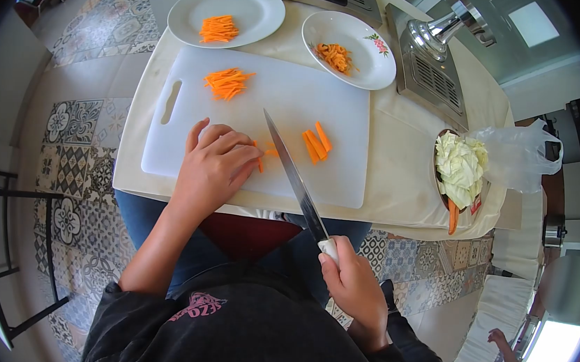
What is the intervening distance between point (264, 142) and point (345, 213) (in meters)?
0.18

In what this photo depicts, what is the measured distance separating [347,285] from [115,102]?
4.568 feet

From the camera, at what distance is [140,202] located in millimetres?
307

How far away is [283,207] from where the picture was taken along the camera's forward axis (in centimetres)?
30.4

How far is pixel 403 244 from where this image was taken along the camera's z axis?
1.22 meters

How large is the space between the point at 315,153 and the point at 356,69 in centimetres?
20.7

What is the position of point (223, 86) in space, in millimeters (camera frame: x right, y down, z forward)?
(-97, -142, 287)

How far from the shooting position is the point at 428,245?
50.66 inches

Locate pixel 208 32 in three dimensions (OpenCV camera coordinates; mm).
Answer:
(-137, -262, 288)

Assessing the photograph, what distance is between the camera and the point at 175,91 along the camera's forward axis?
28.0 cm

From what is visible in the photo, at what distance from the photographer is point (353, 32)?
1.247ft

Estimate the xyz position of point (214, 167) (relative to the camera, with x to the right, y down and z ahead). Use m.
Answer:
(-0.083, -0.015, 0.226)

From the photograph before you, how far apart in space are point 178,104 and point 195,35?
14.3 centimetres

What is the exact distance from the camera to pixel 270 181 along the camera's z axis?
0.30 meters

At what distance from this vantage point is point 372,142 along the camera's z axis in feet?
1.20

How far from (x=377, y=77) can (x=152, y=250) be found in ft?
1.57

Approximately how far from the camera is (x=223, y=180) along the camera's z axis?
0.23 metres
